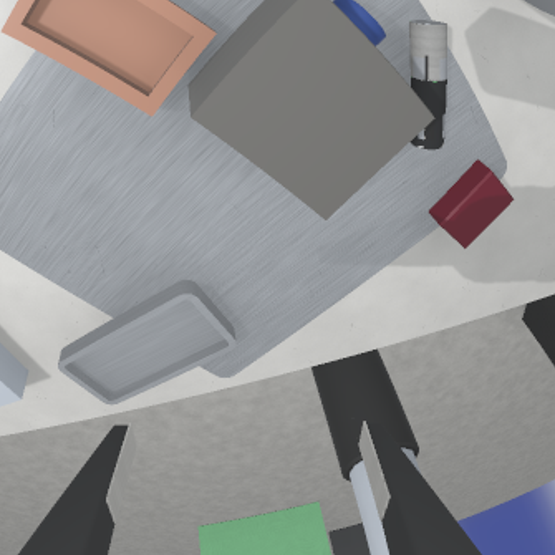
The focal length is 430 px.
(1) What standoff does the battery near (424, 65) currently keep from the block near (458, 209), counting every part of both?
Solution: 3cm
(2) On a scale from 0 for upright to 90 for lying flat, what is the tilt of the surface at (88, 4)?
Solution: 90°
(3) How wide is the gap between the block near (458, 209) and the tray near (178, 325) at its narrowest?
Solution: 14cm
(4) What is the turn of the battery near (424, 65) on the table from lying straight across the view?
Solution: 83°
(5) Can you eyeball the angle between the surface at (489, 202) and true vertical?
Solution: 90°
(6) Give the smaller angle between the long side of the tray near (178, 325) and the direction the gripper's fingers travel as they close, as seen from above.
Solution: 28°
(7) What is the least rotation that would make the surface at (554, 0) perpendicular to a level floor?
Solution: 1°
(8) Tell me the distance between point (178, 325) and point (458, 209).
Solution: 19cm
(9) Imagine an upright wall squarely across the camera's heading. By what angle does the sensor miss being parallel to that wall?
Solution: 50°
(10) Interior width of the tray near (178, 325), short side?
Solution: 5cm
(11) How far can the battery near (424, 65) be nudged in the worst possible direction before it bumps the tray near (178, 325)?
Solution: 15cm
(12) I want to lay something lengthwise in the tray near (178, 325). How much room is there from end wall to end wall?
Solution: 10cm
